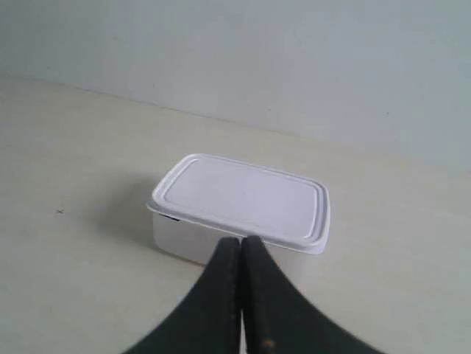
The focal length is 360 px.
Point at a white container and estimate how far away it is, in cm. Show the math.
Pixel: (211, 198)
Edge pixels: (151, 197), (327, 236)
Span in the image = √((327 − 151)² + (236 − 197)²) = 180 px
True span ≈ 17.9 cm
Depth = focal length × true span ÷ span in the image = 360 × 17.9 ÷ 180 = 35.8 cm
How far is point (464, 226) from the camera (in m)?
0.516
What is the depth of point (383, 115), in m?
0.650
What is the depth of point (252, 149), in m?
0.647
